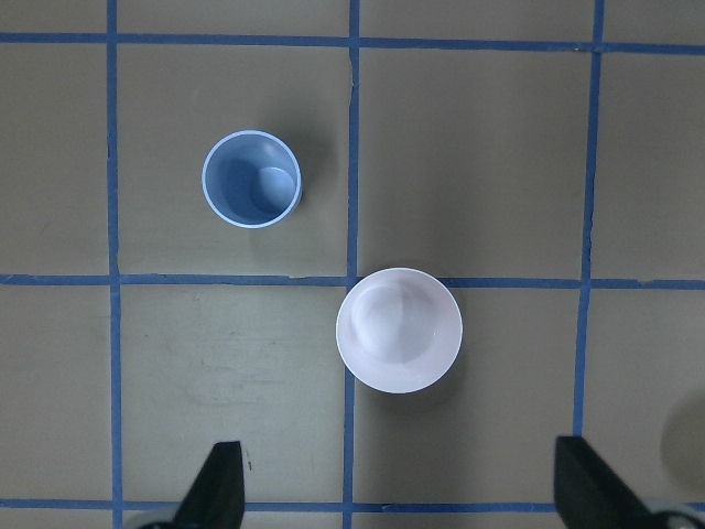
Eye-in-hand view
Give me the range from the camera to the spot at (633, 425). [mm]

Its depth is about 538 millimetres.

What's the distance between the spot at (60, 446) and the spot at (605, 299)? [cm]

~58.6 centimetres

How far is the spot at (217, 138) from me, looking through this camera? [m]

The depth is 0.513 metres.

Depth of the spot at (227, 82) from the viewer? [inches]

The camera is 20.0 inches from the spot at (227, 82).

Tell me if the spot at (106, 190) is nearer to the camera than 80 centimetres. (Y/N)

Y.

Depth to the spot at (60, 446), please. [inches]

That's 20.8 inches.

